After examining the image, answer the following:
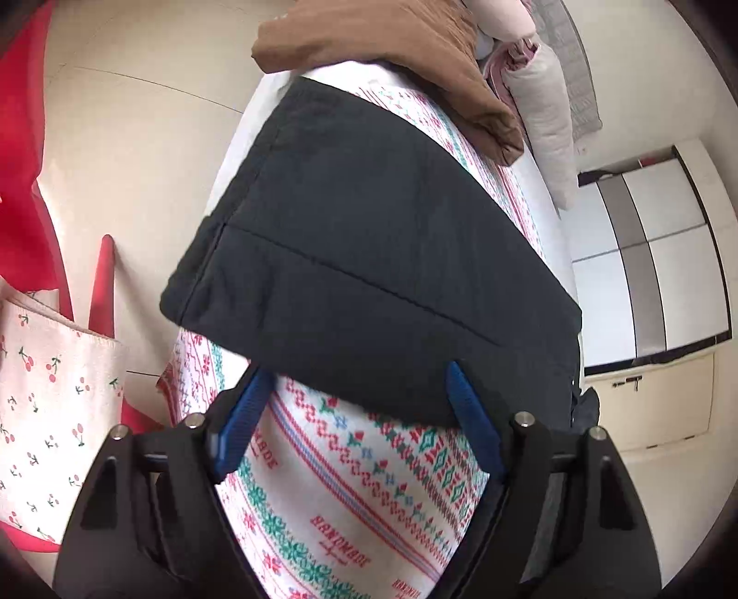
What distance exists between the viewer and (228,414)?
0.07 metres

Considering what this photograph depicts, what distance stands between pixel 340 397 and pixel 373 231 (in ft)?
0.22

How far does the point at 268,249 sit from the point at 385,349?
0.185ft

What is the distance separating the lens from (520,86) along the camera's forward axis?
2.289 ft

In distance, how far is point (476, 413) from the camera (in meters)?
0.08

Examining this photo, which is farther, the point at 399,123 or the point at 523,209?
the point at 523,209

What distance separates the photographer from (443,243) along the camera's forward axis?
0.461 feet

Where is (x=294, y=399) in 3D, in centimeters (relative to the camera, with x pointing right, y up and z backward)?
(-2.4, -4.0, -10.0)

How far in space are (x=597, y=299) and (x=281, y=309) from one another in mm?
2527

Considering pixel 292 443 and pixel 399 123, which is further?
pixel 399 123

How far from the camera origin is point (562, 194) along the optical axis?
105.8 cm

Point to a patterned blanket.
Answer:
(351, 489)

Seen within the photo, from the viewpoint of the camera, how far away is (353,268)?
0.355 feet

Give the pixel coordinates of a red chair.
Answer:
(28, 152)

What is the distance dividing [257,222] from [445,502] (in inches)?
6.53

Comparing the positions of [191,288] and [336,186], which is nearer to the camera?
[191,288]

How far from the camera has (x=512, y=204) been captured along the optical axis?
1.017 ft

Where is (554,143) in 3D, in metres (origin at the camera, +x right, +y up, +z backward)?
(0.819, 0.625, -0.856)

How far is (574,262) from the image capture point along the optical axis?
6.287ft
